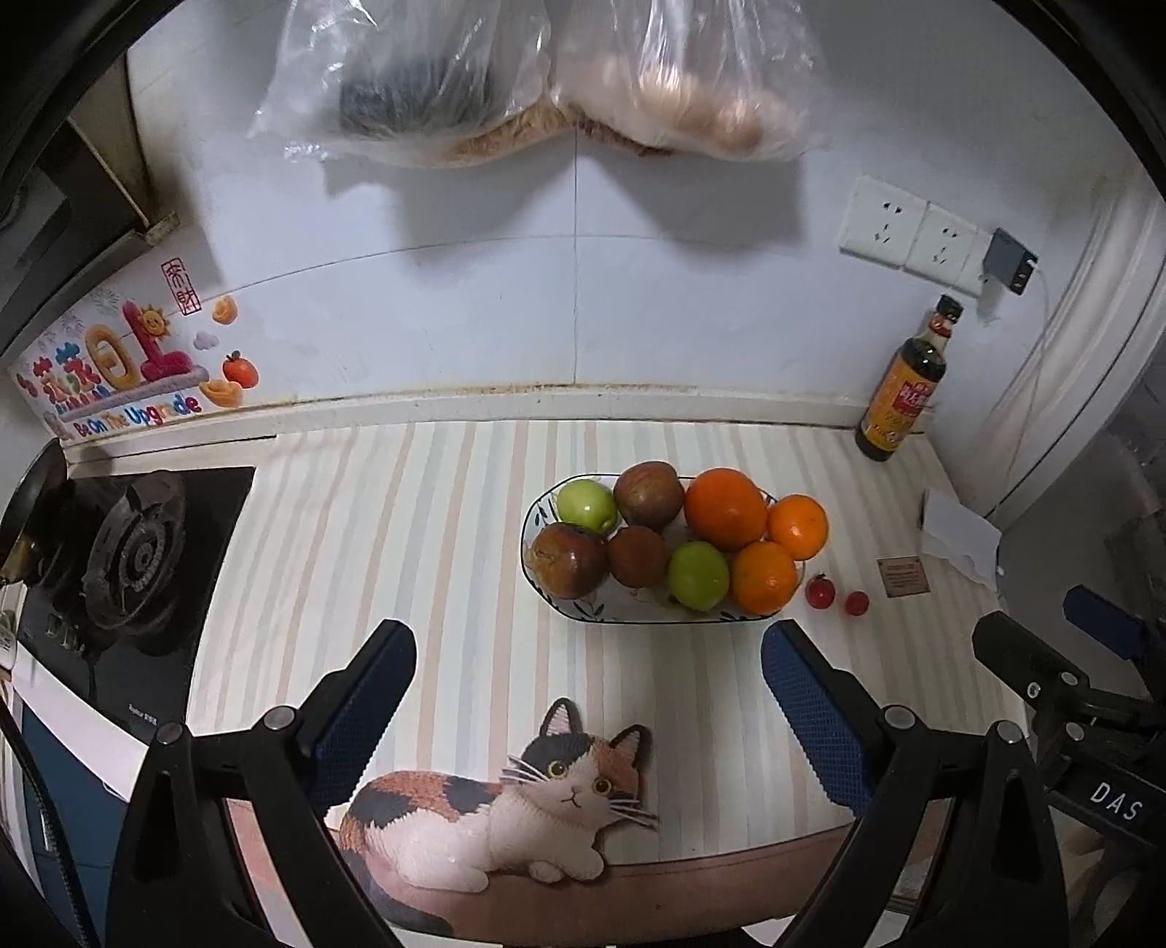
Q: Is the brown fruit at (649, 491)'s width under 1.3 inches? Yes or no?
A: No
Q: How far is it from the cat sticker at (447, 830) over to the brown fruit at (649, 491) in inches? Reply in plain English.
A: Roughly 13.6 inches.
